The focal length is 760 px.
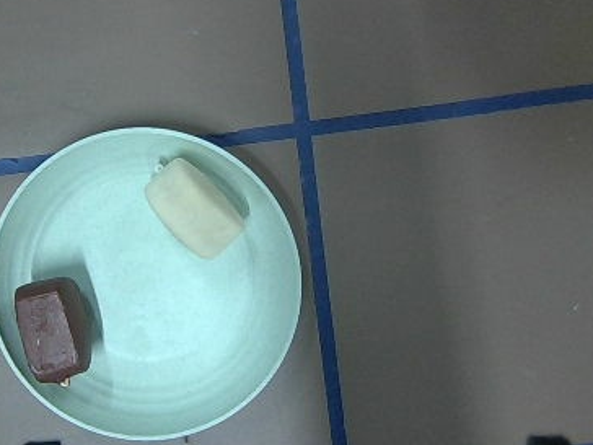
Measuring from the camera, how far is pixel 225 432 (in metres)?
0.52

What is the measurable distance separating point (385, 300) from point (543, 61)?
0.609 feet

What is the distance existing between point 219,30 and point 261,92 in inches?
1.91

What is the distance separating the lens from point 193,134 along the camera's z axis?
1.604 feet

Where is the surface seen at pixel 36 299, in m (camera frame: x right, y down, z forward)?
(-0.158, 0.047, 0.452)

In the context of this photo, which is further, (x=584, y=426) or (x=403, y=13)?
(x=584, y=426)

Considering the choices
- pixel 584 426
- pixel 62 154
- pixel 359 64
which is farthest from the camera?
pixel 584 426

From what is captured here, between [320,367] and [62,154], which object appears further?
[320,367]

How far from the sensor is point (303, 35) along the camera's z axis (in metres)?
0.48

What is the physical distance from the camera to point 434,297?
513mm

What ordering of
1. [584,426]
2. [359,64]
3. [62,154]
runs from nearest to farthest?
1. [62,154]
2. [359,64]
3. [584,426]

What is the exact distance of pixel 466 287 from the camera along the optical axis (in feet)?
1.69

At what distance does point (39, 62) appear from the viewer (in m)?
0.48

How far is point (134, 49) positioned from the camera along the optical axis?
18.87 inches

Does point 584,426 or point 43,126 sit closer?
point 43,126

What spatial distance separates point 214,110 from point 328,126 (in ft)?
0.25

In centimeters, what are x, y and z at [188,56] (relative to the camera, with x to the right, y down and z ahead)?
(-7.0, -10.8, 48.2)

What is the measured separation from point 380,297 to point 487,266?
73 mm

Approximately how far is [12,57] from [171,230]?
156 millimetres

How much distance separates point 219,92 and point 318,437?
0.791ft

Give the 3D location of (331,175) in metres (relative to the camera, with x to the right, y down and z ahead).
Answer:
(0.023, -0.031, 0.498)

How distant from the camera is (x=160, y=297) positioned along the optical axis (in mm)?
498

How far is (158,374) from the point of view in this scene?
19.83 inches
